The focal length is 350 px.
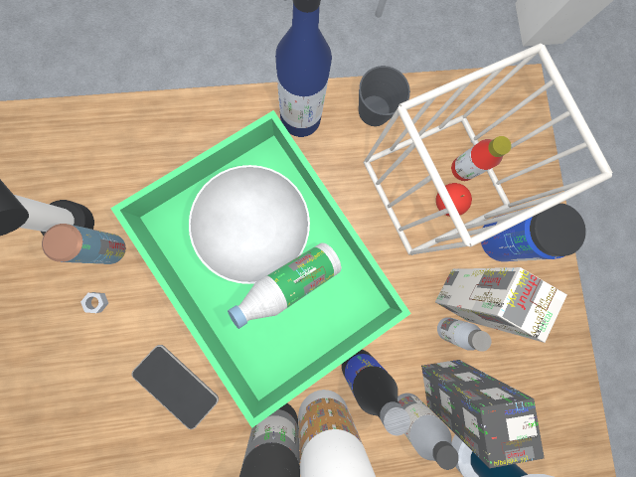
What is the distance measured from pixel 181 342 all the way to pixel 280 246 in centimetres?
23.6

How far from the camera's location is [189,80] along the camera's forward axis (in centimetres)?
132.4

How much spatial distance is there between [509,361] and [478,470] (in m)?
0.192

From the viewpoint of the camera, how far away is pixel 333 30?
4.549ft

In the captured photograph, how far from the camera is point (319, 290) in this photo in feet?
2.037

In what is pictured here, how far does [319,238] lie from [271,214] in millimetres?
96

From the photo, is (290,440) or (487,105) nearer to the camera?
(290,440)

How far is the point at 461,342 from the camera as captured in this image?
1.798ft

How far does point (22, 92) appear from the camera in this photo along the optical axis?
127.4 centimetres

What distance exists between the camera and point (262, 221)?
62.2cm

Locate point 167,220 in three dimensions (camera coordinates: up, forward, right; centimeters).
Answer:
(3.2, 61.4, -26.6)

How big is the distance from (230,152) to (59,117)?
0.321 m

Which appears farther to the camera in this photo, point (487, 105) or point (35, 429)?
point (487, 105)

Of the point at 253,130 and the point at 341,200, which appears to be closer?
the point at 253,130

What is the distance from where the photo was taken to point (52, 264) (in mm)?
595

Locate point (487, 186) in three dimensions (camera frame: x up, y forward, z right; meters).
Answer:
(0.100, 0.666, 0.325)

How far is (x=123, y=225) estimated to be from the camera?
53.7 centimetres
